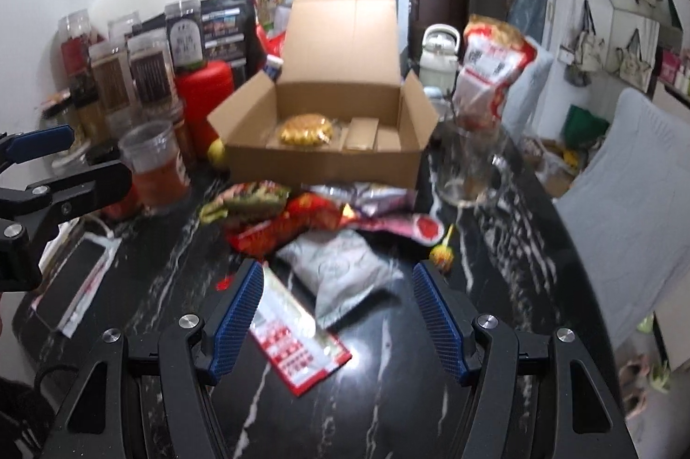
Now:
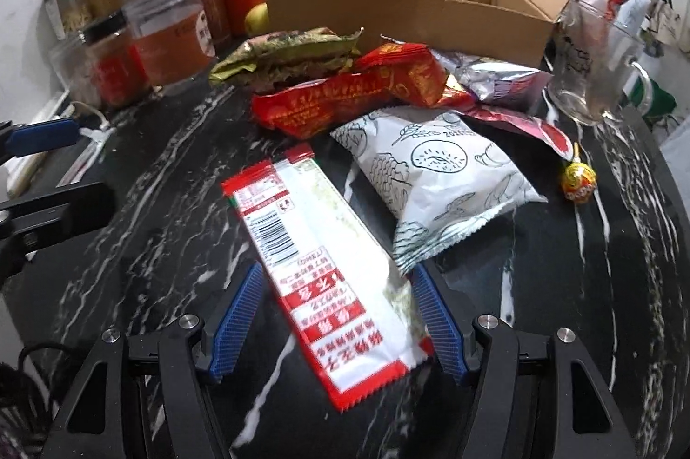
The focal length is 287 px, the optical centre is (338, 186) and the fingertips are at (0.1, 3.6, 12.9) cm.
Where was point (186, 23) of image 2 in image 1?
[169, 164]
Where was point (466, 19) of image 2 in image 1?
[359, 162]
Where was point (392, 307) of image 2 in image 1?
[317, 343]
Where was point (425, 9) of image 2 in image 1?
[331, 160]
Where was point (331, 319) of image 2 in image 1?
[287, 351]
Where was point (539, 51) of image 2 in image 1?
[414, 171]
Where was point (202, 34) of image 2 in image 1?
[180, 169]
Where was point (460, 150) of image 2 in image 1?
[345, 262]
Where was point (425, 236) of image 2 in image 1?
[330, 308]
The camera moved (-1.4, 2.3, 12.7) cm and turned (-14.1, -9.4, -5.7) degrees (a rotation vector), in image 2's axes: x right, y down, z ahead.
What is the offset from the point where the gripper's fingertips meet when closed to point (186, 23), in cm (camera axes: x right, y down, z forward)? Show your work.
Match in image 1: (169, 164)
Lens distortion: too large to triangulate
Estimated depth ≈ 21.0 cm
Right of the camera ≈ -14.3 cm
Down from the camera ≈ -15.4 cm
Offset = (right, down, depth) − fingertips = (-14.3, -15.4, 21.0) − (0.1, 3.6, 12.9) = (-14.4, -19.0, 8.1) cm
If I closed now, would that point be between the fingertips? no
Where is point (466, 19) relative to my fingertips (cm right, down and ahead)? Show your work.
Match in image 1: (359, 162)
Lens distortion: too large to triangulate
Estimated depth ≈ 16.4 cm
Right of the camera ≈ 9.1 cm
Down from the camera ≈ -12.0 cm
Offset = (right, down, depth) − fingertips = (9.1, -12.0, 16.4) − (0.1, 3.6, 12.9) = (9.0, -15.6, 3.5) cm
If I closed now, would that point be between the fingertips? no
